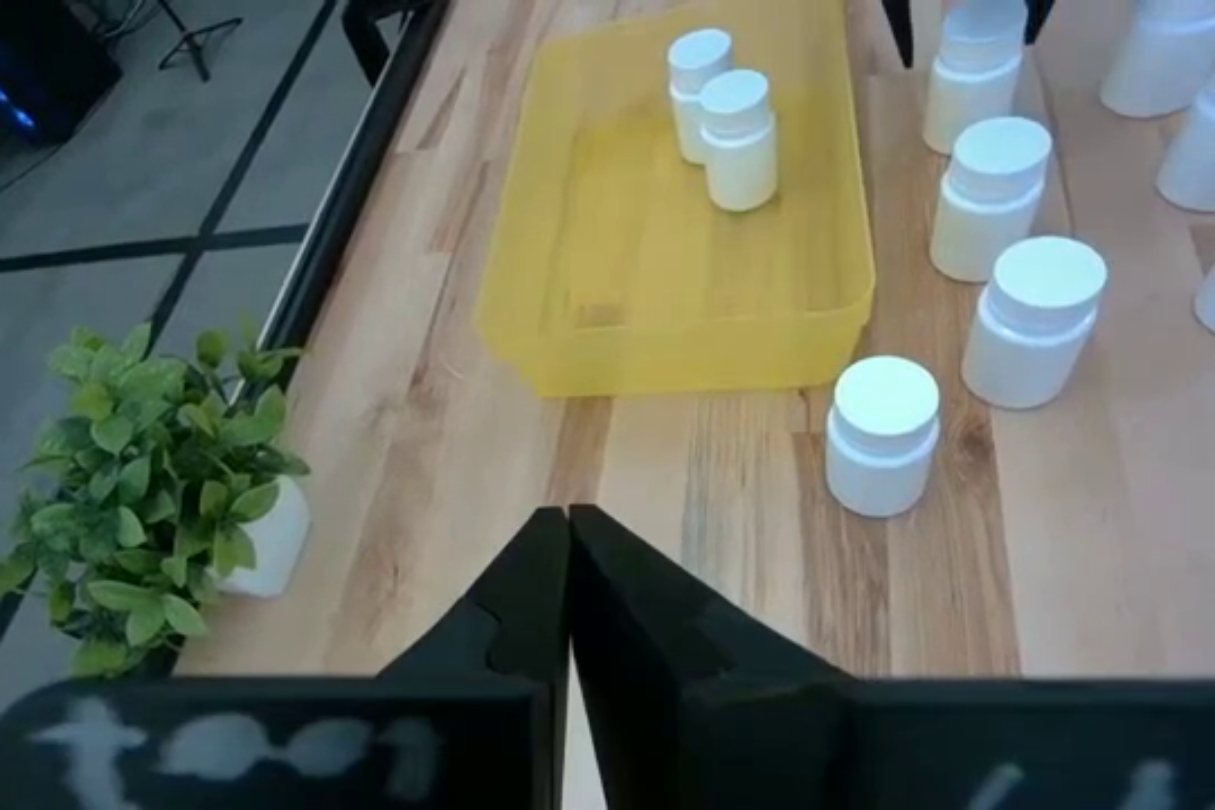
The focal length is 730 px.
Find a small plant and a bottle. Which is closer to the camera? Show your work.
Small plant: pixel (165, 462), depth ≈ 32.1 cm
Bottle: pixel (1033, 322), depth ≈ 27.7 cm
Comparison: 27.7 < 32.1
Answer: bottle
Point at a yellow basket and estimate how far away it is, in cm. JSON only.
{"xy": [660, 293], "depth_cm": 42.4}
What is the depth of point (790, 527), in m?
0.329
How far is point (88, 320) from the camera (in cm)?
200.8
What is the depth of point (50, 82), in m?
2.566
